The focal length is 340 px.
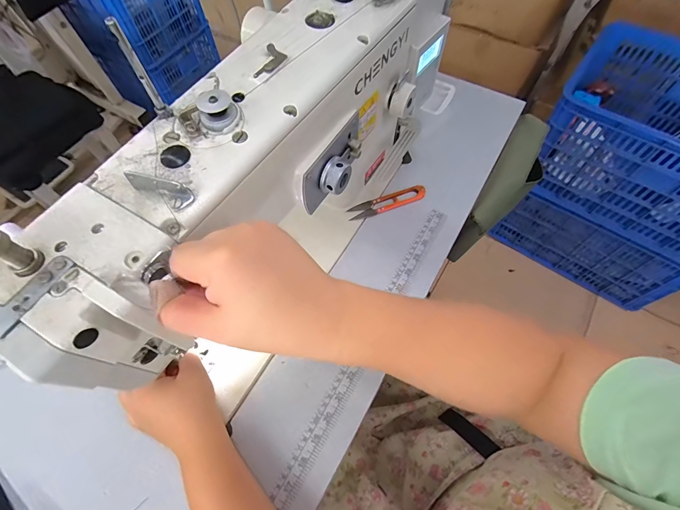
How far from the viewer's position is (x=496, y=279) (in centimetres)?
127.7

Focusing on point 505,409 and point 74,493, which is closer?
point 505,409

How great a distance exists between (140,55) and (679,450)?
178.7cm

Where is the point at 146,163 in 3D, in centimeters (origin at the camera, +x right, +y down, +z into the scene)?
(-14.1, -6.7, 25.2)

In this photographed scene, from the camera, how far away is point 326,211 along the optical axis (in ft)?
1.59

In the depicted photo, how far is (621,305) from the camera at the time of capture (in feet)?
3.96

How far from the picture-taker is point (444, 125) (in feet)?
1.87

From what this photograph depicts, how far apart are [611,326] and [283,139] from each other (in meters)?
1.45

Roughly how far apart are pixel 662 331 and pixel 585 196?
0.66 metres

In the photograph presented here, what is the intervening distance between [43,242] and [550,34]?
146.6 centimetres

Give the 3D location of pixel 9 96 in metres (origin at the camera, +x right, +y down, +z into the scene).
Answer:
(-1.094, -0.523, 1.151)

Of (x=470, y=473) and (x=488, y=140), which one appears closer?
(x=470, y=473)

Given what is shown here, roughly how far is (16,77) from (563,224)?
1.89 metres

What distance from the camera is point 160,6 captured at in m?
1.35

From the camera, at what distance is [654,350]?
4.059 ft

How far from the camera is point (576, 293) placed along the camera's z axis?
48.91 inches

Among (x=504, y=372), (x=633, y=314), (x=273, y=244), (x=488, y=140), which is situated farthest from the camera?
(x=633, y=314)

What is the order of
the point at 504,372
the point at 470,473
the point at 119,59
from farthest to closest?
the point at 119,59, the point at 470,473, the point at 504,372

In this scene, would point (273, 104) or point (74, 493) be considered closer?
point (273, 104)

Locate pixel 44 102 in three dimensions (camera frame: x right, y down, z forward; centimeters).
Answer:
(-102.2, -52.6, 120.0)

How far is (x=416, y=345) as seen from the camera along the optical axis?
22.3cm

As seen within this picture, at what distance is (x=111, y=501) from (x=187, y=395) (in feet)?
0.47

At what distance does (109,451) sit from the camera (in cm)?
37.2
